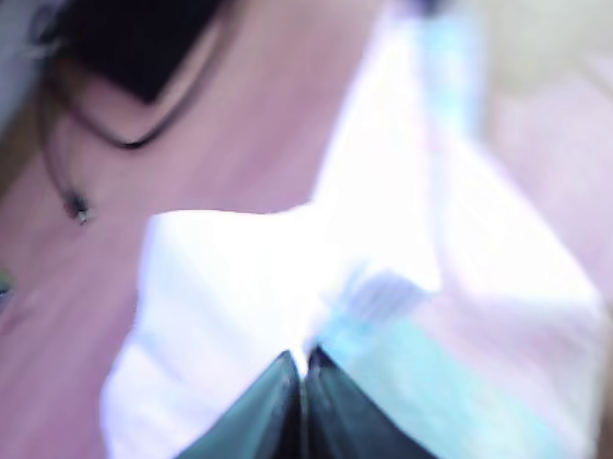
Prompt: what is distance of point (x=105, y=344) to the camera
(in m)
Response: Point (x=105, y=344) sits about 0.381 m away.

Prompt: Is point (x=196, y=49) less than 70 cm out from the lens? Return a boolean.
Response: true

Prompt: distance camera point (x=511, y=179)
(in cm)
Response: 29.5 cm, roughly.

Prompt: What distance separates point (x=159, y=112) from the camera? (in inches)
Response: About 17.3 in.

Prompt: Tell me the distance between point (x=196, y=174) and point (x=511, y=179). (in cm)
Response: About 19.0 cm, straight-line.

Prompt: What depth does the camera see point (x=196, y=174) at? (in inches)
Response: Close to 15.7 in.

